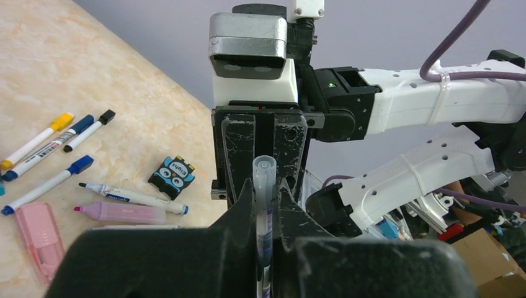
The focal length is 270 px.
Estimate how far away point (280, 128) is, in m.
0.172
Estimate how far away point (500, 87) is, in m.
0.280
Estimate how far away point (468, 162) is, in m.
0.340
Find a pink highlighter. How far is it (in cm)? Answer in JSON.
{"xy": [120, 213], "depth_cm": 31.8}
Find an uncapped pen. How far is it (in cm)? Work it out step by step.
Location: (133, 196)
Endpoints: (78, 184), (187, 210)
Size in pixels = √((187 − 78)² + (210 − 184)²) = 112 px
True size ≈ 13.8 cm
Depth = focal length × true size ÷ size in pixels = 270 × 13.8 ÷ 112 = 33.3 cm
